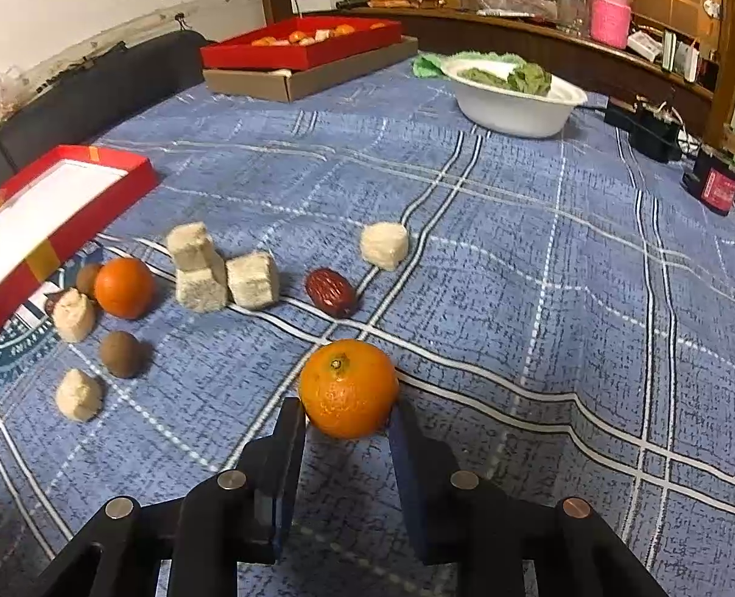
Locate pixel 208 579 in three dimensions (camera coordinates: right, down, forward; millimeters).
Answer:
(-25, 45, 43)

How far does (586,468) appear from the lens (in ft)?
0.378

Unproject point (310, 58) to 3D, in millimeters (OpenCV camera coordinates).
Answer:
(-66, -302, 396)

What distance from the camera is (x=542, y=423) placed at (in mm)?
130

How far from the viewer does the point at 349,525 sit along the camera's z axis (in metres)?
0.108

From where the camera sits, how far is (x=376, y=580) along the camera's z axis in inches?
3.71

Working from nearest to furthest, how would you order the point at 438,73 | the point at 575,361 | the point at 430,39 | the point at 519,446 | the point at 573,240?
1. the point at 519,446
2. the point at 575,361
3. the point at 573,240
4. the point at 438,73
5. the point at 430,39

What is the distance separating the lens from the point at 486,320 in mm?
166

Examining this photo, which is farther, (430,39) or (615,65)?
(430,39)

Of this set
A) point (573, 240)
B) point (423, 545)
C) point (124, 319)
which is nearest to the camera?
point (423, 545)

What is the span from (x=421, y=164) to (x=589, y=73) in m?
0.588

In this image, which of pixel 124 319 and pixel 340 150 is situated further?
pixel 340 150

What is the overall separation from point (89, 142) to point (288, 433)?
1.316 metres

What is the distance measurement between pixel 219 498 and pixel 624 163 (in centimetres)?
40.5

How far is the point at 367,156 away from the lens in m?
0.282

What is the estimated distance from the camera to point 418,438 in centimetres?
9.4

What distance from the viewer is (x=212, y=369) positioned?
155 millimetres

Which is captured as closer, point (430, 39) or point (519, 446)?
point (519, 446)

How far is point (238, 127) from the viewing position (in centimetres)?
35.5

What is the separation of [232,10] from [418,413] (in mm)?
1762

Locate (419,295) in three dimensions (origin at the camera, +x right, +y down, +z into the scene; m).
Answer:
(0.025, -0.001, 0.182)

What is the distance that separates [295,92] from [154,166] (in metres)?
0.195

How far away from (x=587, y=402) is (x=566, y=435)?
0.066 feet
